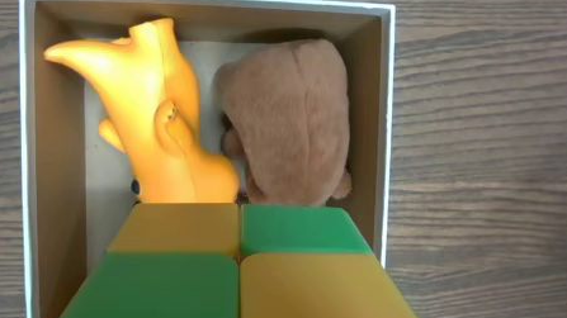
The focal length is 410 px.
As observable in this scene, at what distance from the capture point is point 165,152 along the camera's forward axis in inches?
9.19

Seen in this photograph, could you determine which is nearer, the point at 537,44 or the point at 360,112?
the point at 360,112

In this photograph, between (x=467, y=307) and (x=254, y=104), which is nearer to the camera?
(x=254, y=104)

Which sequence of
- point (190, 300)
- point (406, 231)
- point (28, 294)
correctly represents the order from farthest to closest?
point (406, 231)
point (28, 294)
point (190, 300)

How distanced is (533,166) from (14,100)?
15.96 inches

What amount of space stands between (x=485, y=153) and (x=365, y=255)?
1.005 feet

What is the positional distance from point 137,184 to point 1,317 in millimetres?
157

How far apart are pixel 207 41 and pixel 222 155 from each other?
84 mm

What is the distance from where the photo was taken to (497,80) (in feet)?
1.13

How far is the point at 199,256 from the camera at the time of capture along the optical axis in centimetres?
7.2

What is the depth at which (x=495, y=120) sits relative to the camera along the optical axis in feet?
1.14

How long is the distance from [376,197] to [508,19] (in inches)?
8.36

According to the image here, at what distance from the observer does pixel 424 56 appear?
33.1 centimetres

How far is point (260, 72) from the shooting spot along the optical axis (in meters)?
0.24

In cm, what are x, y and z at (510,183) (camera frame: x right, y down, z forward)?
(18.3, 2.0, 35.2)

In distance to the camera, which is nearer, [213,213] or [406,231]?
[213,213]

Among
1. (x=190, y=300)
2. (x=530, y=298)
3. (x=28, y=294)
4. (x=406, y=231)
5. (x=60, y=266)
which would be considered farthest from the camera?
(x=530, y=298)

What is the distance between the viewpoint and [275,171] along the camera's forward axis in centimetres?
23.4

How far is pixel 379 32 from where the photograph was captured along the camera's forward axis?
0.22 meters

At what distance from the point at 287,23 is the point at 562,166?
268mm

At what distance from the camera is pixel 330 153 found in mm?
231

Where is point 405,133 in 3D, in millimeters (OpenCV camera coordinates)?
(94, -20, 333)

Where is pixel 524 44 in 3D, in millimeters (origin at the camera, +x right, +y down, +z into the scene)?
(190, -91, 346)
